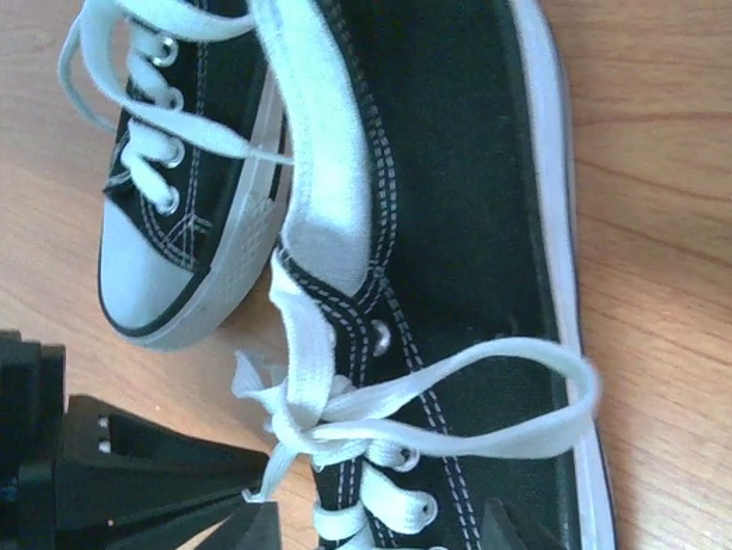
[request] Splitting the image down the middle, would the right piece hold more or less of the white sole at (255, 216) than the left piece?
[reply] less
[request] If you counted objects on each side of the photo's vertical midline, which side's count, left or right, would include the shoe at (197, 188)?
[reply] left
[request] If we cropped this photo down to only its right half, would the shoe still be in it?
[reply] no
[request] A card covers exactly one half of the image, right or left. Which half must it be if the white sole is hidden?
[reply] left
